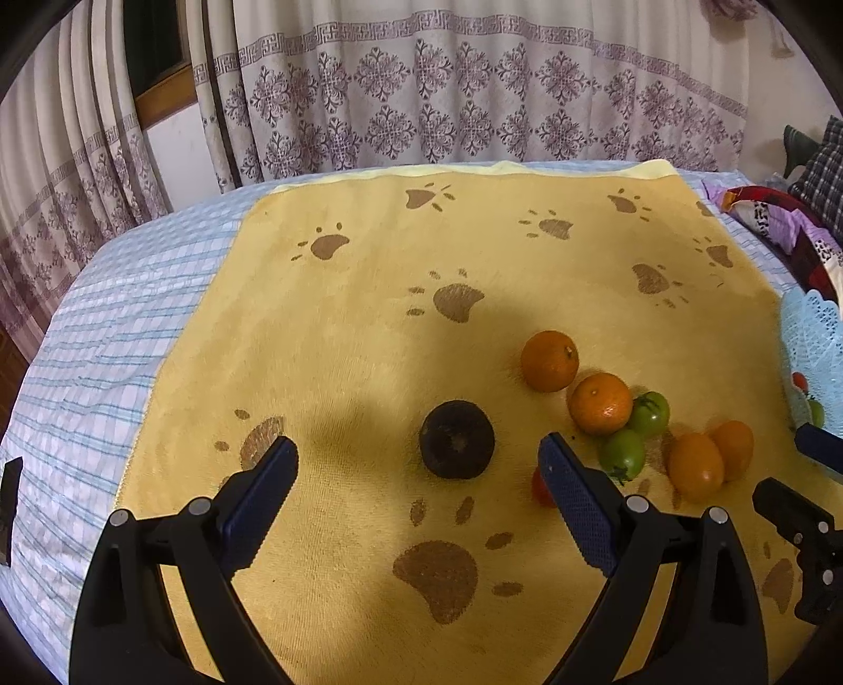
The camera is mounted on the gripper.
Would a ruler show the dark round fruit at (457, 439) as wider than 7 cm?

no

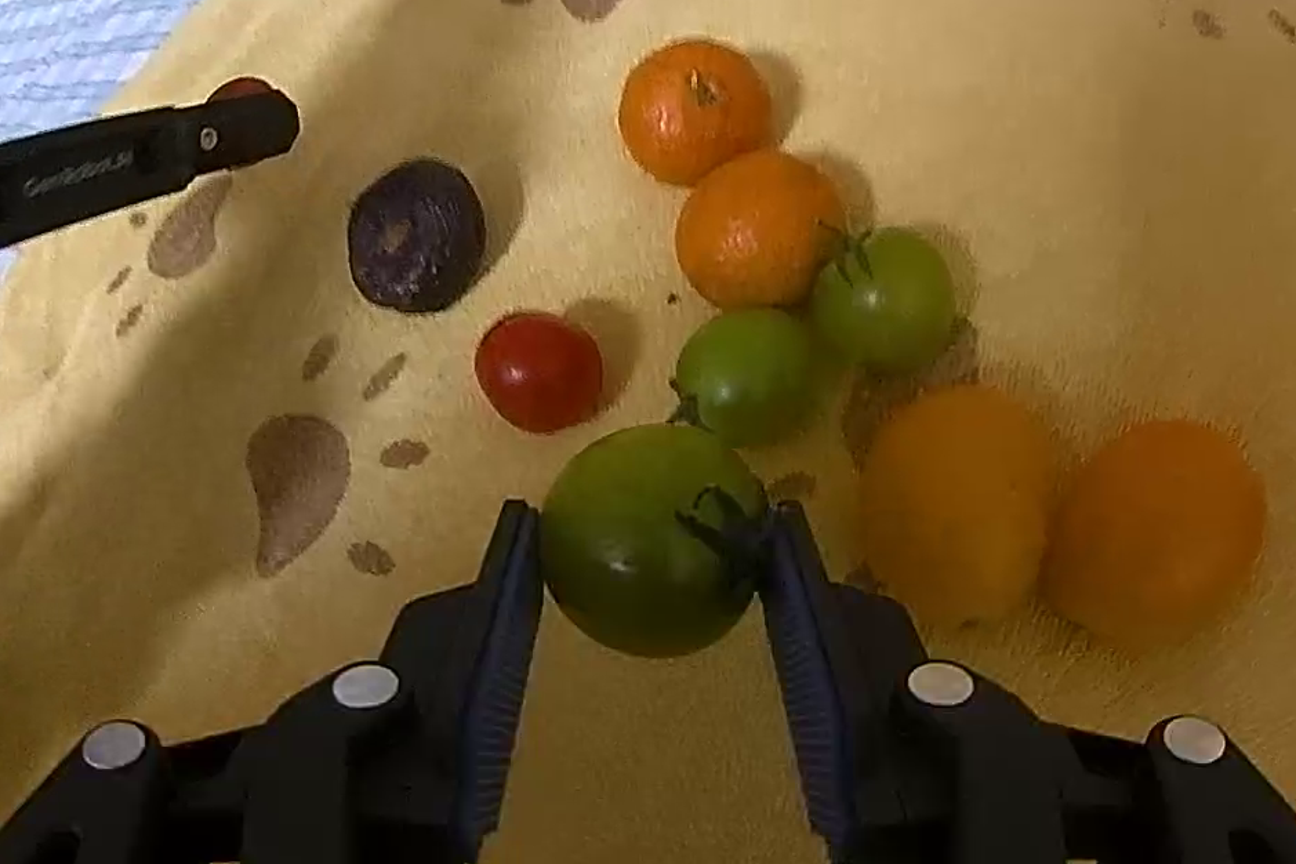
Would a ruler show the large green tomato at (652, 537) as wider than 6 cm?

no

